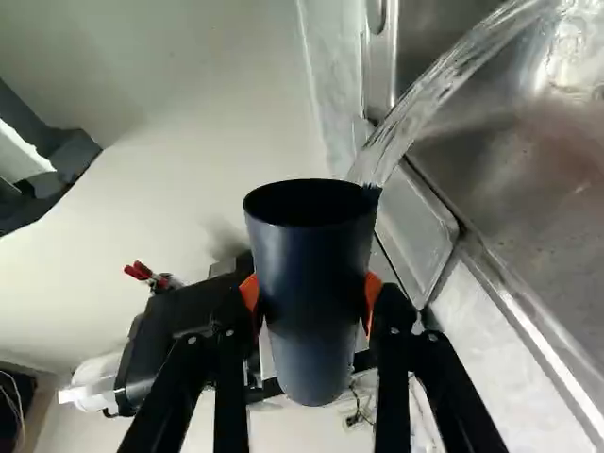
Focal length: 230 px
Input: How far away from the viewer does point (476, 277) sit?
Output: Around 25.7 cm.
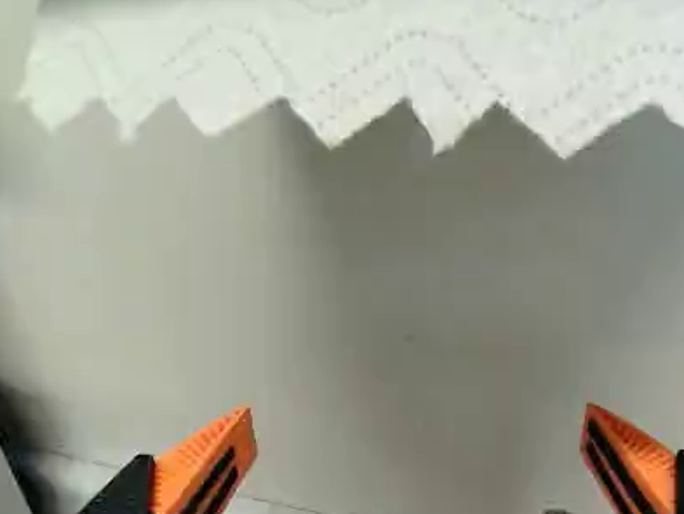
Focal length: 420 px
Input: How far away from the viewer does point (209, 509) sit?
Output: Around 14.4 cm.
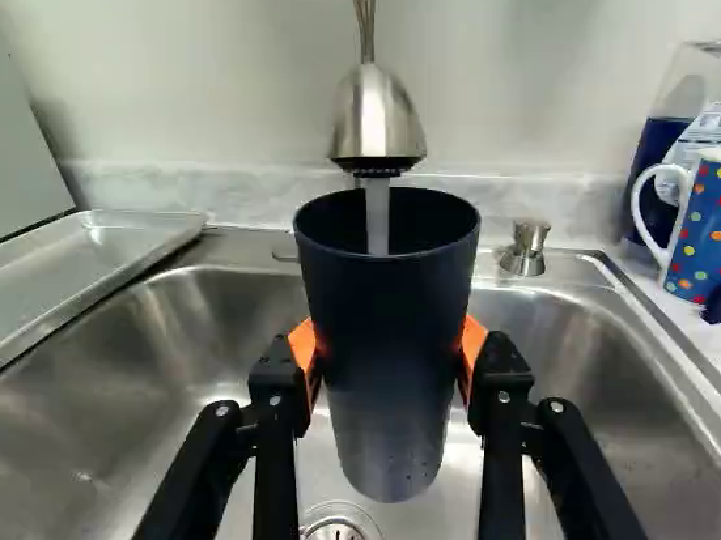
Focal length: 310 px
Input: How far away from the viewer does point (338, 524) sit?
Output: Around 35.2 cm.
